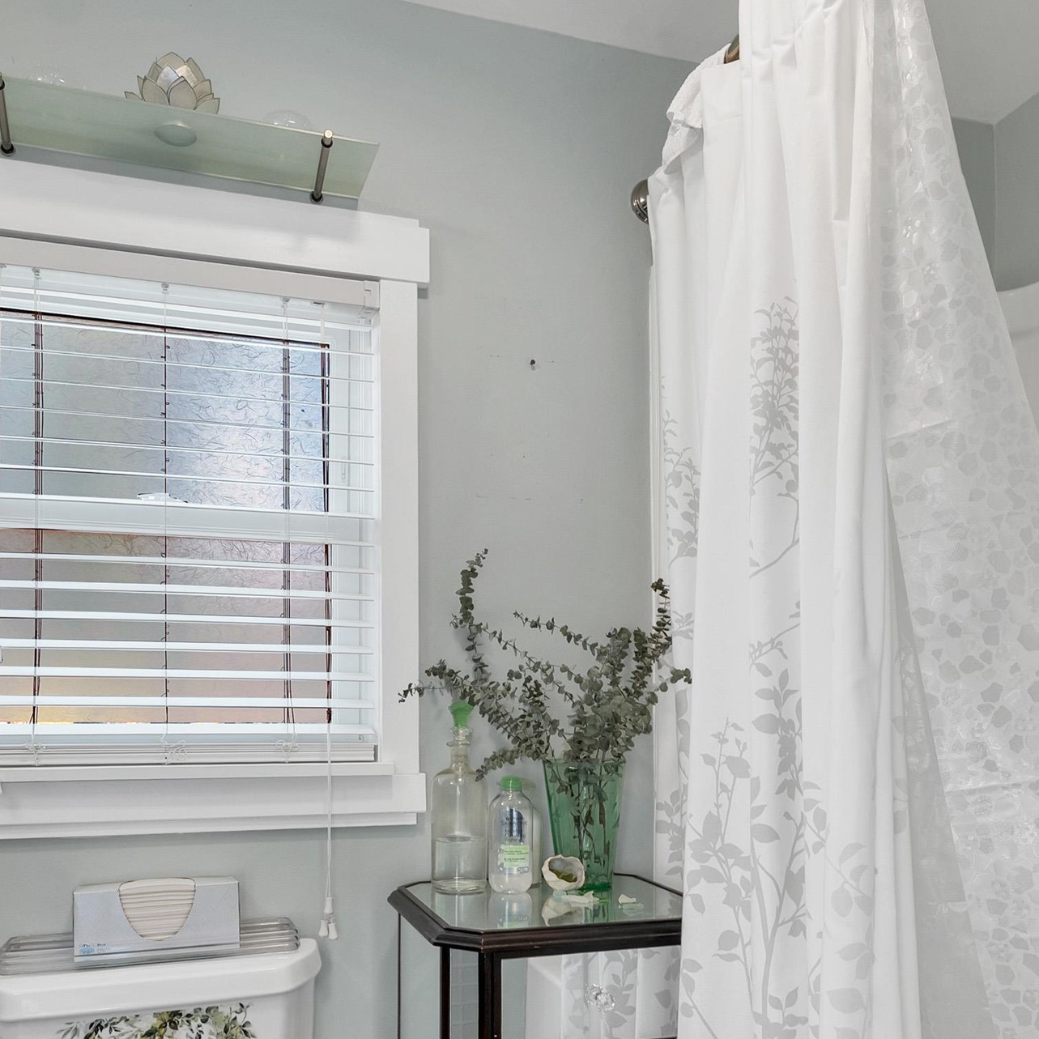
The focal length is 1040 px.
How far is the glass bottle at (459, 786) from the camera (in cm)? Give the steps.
Endpoints: (459, 701), (459, 893)
Real size ≈ 31.6 cm
Apparent size = 893 - 701 = 192 px
Distance from the camera = focal length × real size / apparent size = 1040 × 31.6 / 192 = 171.2 cm
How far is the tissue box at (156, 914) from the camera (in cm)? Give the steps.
Endpoints: (74, 923), (239, 912)
Real size ≈ 24.4 cm
Apparent size = √((239 - 74)² + (923 - 912)²) = 165 px
Distance from the camera = focal length × real size / apparent size = 1040 × 24.4 / 165 = 153.8 cm
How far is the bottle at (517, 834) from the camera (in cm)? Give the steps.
Endpoints: (515, 776), (513, 893)
Real size ≈ 19.1 cm
Apparent size = √((515 - 513)² + (893 - 776)²) = 117 px
Distance from the camera = focal length × real size / apparent size = 1040 × 19.1 / 117 = 169.8 cm
